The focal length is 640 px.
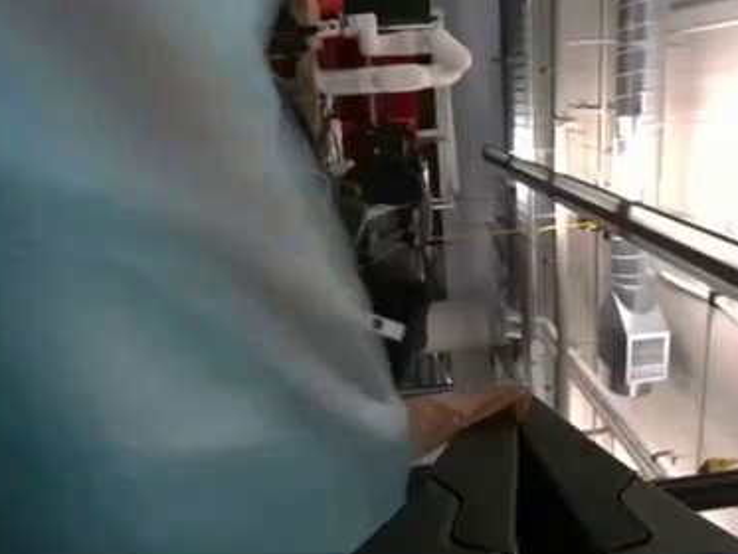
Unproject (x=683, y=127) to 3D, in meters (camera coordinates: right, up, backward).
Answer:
(1.948, 0.933, -3.791)

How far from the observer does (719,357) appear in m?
3.648

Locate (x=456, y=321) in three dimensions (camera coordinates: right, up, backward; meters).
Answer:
(0.762, -0.384, -5.488)

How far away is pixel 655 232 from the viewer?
8.973 ft

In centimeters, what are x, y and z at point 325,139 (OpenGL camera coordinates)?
(-16.8, 56.3, -271.7)

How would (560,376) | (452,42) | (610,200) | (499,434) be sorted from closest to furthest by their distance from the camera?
1. (499,434)
2. (452,42)
3. (610,200)
4. (560,376)

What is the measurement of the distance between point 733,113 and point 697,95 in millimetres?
401

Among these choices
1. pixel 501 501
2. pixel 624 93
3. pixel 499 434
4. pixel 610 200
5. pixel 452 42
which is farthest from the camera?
pixel 624 93

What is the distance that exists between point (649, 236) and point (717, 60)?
133.9 cm

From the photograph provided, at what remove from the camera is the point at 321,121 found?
2669 mm

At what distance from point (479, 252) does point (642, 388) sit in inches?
69.58

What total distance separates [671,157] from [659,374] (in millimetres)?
1519

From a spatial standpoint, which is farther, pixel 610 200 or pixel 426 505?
pixel 610 200

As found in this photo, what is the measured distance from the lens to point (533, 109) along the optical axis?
5218 mm

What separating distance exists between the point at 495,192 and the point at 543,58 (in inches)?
44.97

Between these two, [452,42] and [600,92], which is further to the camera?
[600,92]

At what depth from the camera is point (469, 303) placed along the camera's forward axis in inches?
215.37

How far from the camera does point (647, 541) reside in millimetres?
56

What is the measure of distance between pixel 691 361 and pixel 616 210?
4.769 ft

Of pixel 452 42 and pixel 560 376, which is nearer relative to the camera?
pixel 452 42

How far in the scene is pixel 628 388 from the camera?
435.3 centimetres

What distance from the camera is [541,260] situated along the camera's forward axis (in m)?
5.253

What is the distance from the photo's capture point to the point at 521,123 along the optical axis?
17.271ft
